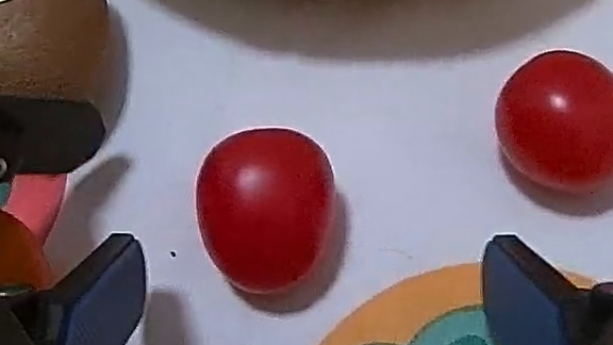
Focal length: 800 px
Prompt: Quick one: in the image, is the kiwi right of the red cherry tomato at [263, 187] or left of it?
Response: left

Prompt: Is the red cherry tomato at [263, 187] narrow enough relative to a 0.01m gripper opening? Yes or no?
Response: No

Prompt: To put the red cherry tomato at [263, 187] at the kiwi, which way in the frame must it move? Answer with up or down.
Response: up

